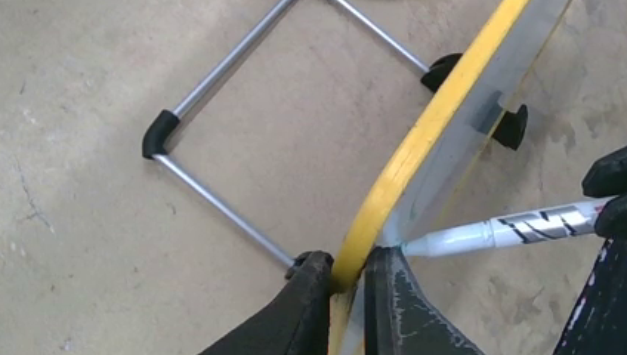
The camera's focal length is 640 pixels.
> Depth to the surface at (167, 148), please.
34.0 cm
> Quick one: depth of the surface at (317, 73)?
37.7 cm
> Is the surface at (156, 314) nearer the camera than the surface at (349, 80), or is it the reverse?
the surface at (156, 314)
